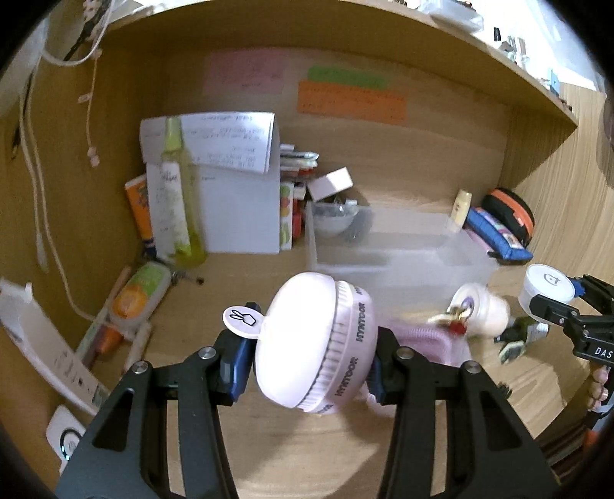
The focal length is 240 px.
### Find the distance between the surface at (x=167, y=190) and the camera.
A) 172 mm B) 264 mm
B)

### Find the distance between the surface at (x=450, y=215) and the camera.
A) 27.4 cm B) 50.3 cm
B)

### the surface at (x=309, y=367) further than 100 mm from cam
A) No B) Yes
A)

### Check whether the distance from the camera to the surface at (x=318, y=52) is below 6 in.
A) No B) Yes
A)

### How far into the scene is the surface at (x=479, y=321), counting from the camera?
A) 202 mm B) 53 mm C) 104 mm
A)

